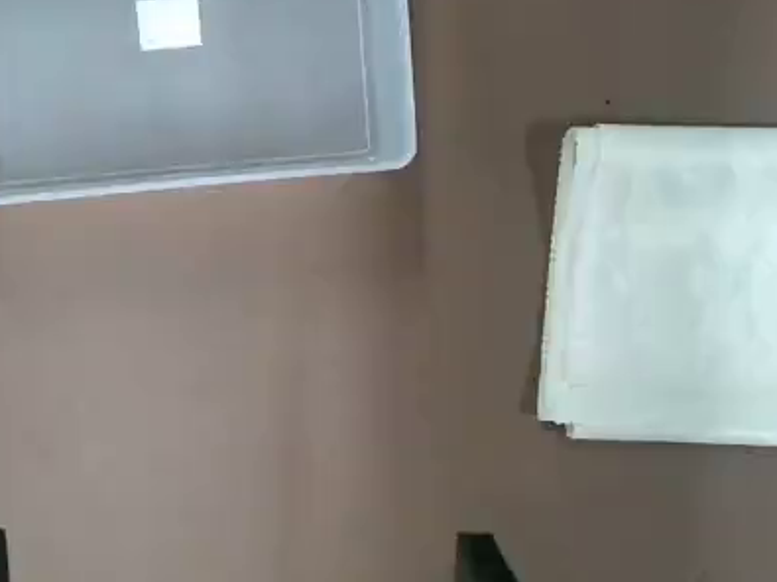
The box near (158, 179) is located 37 centimetres from the end effector's fingertips.
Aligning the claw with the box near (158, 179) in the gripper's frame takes 7 centimetres left and 8 centimetres up.
